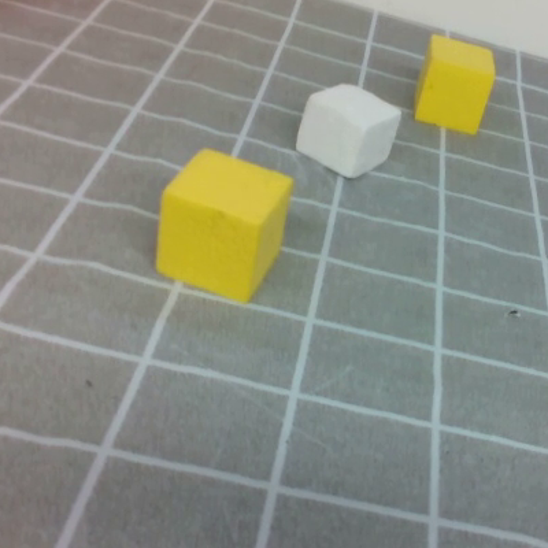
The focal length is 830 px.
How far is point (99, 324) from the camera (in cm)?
27.2
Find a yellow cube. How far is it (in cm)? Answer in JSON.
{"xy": [222, 223], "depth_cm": 27.8}
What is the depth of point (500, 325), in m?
0.328
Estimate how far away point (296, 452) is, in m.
0.253
